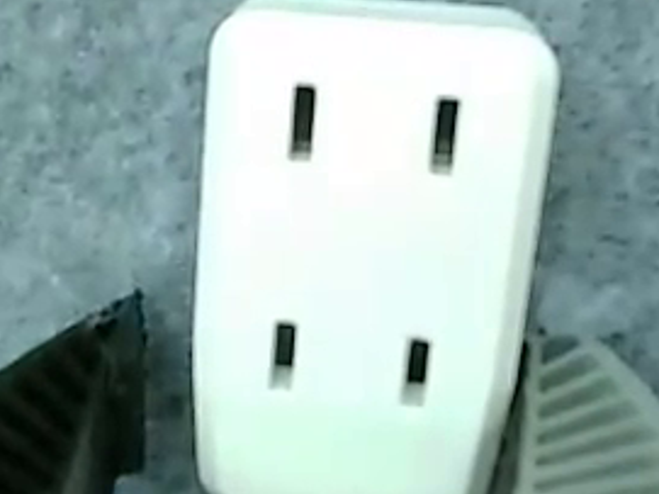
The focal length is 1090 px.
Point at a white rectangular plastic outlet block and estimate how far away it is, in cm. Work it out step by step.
Location: (375, 125)
Edge pixels: (198, 266), (528, 292)
Apparent size = √((528 - 198)² + (292 - 266)²) = 331 px
Actual size ≈ 3.1 cm
Distance from the camera = focal length · actual size / apparent size = 1090 · 3.1 / 331 = 10.2 cm
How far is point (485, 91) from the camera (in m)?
0.097
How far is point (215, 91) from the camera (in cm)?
10.1
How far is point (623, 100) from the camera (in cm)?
11.0
